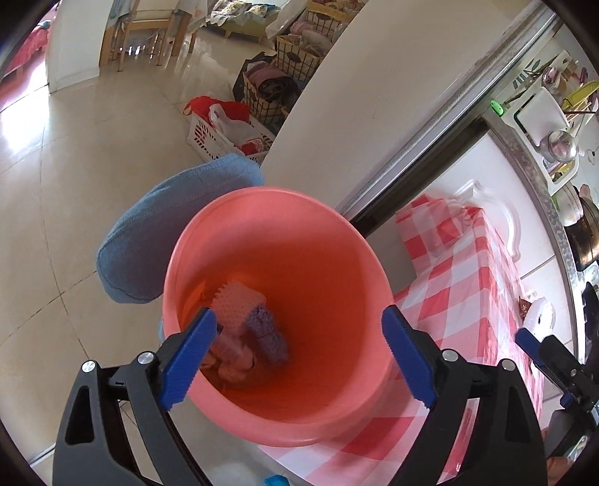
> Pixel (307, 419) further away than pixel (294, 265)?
No
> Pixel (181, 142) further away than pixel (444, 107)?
Yes
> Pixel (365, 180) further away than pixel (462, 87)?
Yes
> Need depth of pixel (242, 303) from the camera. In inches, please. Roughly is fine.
Approximately 13 inches
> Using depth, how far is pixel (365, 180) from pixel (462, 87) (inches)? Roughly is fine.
Approximately 8 inches
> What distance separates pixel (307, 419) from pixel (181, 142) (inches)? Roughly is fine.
Approximately 44 inches
